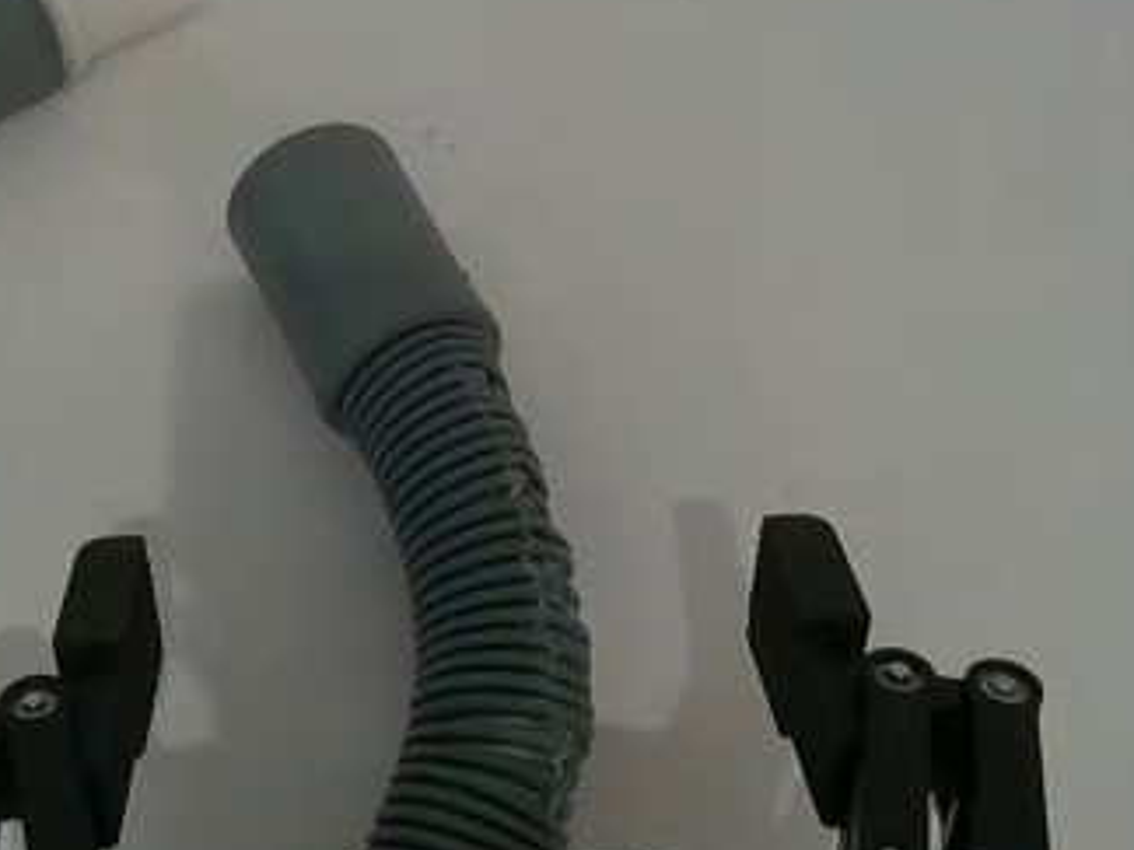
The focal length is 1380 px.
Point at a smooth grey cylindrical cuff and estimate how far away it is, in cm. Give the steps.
Position in the image: (348, 257)
Opposite edges: (268, 302), (429, 218)
Span in the image = √((429 − 268)² + (302 − 218)²) = 182 px
True span ≈ 2.3 cm
Depth = focal length × true span ÷ span in the image = 1380 × 2.3 ÷ 182 = 17.4 cm
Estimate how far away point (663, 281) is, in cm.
19.4
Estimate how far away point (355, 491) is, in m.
0.181
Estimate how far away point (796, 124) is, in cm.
20.6
